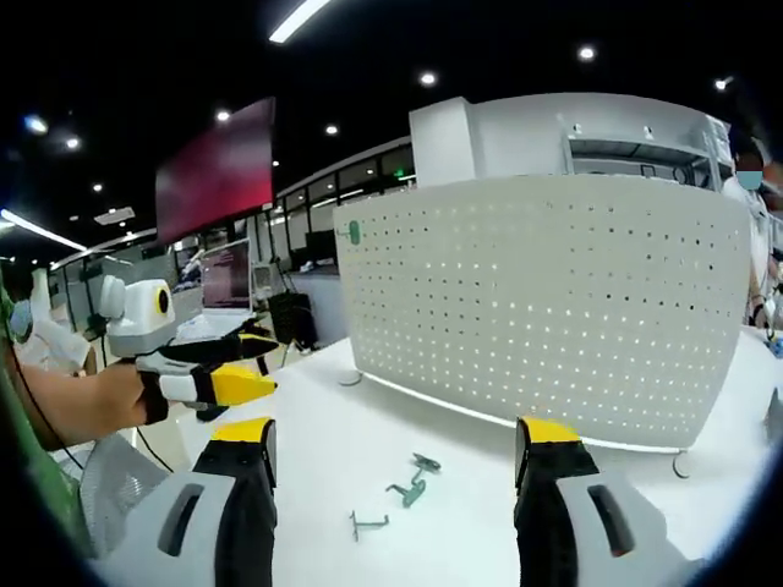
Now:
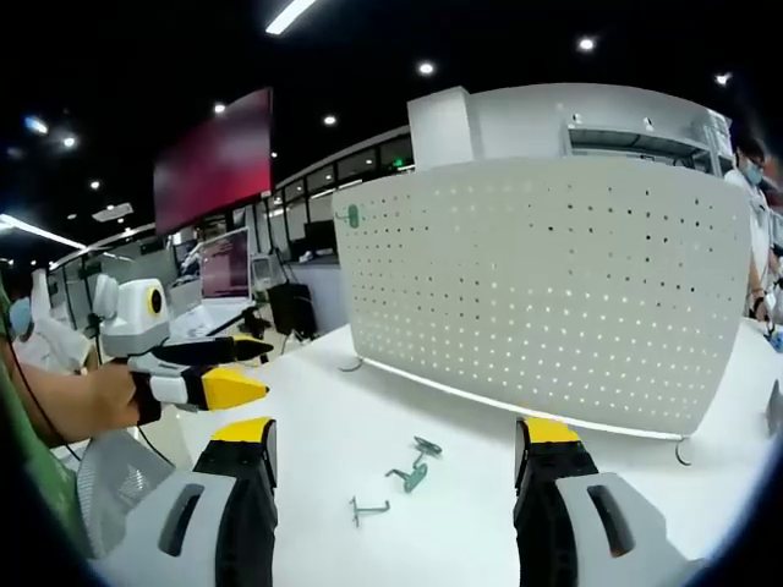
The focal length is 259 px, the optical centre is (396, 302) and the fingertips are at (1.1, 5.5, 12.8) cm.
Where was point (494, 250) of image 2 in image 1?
[494, 267]
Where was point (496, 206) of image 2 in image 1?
[496, 224]
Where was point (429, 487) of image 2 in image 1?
[428, 502]
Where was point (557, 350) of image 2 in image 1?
[556, 368]
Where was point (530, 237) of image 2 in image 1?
[529, 256]
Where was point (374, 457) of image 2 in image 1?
[373, 473]
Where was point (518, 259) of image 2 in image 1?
[517, 278]
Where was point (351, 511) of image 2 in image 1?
[351, 526]
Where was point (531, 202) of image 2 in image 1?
[532, 221]
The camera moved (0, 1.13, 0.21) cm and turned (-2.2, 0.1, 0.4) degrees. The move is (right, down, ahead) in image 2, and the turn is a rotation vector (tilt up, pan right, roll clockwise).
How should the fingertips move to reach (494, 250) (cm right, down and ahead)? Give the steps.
Match in image 1: (494, 267)
Lens distortion: small
With the camera's turn undone = (494, 267) rotated by (2.2, -0.1, -0.4) degrees = (494, 256)
Parallax in y = 256 - 250 = 6 px, too small to triangulate
Depth ≈ 31.4 cm
Right of the camera ≈ 12.8 cm
Down from the camera ≈ -6.8 cm
From the fingertips = (right, down, depth) - fingertips = (12.8, -6.8, 31.4) - (1.1, 5.5, 12.8) = (11.7, -12.3, 18.6) cm
Between the fingers? no
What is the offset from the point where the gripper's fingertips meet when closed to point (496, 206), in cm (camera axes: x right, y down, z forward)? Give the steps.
Match in image 1: (496, 224)
Lens distortion: small
With the camera's turn undone = (496, 224) rotated by (2.2, -0.1, -0.4) degrees = (496, 212)
Parallax in y = 212 - 206 = 6 px, too small to triangulate
Depth ≈ 29.3 cm
Right of the camera ≈ 12.6 cm
Down from the camera ≈ -12.2 cm
From the fingertips = (right, down, depth) - fingertips = (12.6, -12.2, 29.3) - (1.1, 5.5, 12.8) = (11.5, -17.7, 16.5) cm
Between the fingers? no
